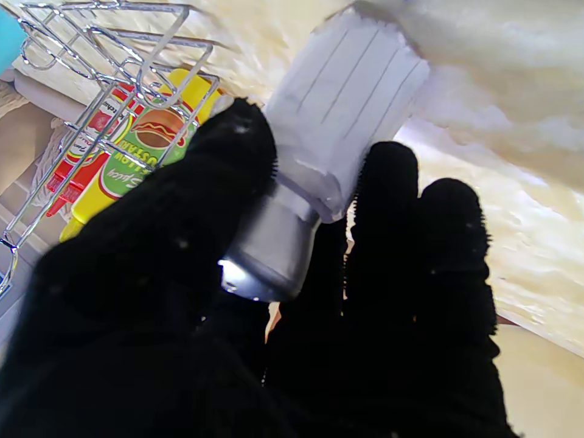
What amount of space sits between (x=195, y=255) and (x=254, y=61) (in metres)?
0.13

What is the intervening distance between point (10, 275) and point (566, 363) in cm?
71.5

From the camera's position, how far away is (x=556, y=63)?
88 mm

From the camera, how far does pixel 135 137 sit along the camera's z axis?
19.8 cm

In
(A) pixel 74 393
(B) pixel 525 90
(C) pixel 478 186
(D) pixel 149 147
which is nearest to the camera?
(A) pixel 74 393

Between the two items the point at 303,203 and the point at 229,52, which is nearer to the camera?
the point at 303,203

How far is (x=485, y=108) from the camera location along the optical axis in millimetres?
115

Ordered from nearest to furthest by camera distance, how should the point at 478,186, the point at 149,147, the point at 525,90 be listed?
1. the point at 525,90
2. the point at 478,186
3. the point at 149,147

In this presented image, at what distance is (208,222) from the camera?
2.91 inches

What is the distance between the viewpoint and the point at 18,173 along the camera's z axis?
0.59m

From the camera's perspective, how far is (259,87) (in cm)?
18.8

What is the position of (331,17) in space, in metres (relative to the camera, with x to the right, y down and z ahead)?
(0.014, -0.070, 0.117)

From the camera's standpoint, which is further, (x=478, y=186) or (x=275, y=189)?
(x=478, y=186)

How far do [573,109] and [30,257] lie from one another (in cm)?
64.3

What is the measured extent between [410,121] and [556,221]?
79mm

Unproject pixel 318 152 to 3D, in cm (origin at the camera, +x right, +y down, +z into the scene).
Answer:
(0.9, -2.2, 10.9)

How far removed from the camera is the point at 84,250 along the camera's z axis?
62 mm

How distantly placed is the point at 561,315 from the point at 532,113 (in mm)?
208

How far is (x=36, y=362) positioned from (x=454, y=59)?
129 millimetres

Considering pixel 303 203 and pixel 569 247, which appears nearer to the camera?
pixel 303 203

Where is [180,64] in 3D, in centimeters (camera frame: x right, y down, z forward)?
(-7.2, -10.1, 21.6)

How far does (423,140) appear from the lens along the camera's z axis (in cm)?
14.9

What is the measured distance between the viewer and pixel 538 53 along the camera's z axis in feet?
0.29
